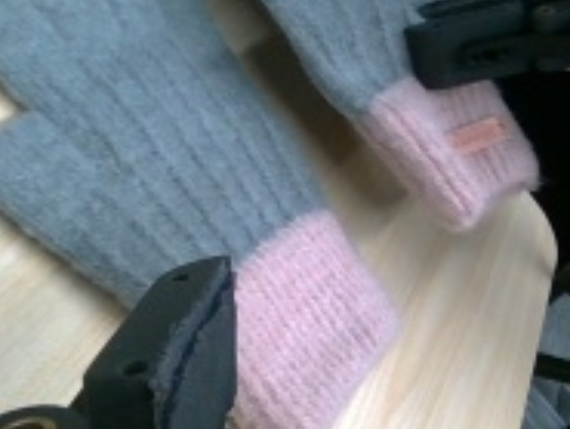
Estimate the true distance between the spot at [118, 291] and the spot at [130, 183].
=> 3.2 centimeters
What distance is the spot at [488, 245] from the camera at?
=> 32.0 centimeters
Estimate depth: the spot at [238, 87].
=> 23.9 centimeters
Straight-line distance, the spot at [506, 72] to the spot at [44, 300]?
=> 16.4 centimeters
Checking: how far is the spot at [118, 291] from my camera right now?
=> 17.7 centimeters
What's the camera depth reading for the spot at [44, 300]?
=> 17.2 centimeters
